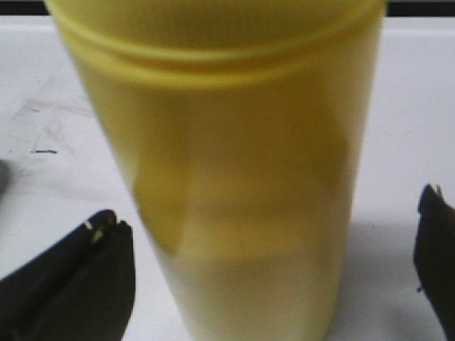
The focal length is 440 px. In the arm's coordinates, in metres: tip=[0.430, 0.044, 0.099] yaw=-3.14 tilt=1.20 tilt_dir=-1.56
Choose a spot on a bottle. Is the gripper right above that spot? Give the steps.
Bottle: pixel (237, 137)
Where the gripper would land: (278, 296)
Gap right in the picture ~ -0.004 m
Gap up in the picture ~ -0.010 m (measured in the arm's xy plane; from this camera angle, the point appears above the landing spot)
Picture right, in the arm's axes = (cos(yaw), sin(yaw)) = (cos(-3.14), sin(-3.14)) = (-1.000, -0.002)
Picture up, in the arm's axes = (-sin(yaw), cos(yaw)) = (0.002, -1.000)
Move = gap right * picture right + gap up * picture up = -0.004 * (-1.000, -0.002) + (-0.010) * (0.002, -1.000) = (0.004, 0.010) m
Target = tip + move = (0.430, 0.044) + (0.004, 0.010) = (0.434, 0.054) m
Distance to move = sqrt(0.004**2 + 0.010**2) = 0.011 m
Lined up (within 0.02 m)? 0.011 < 0.02, so yes
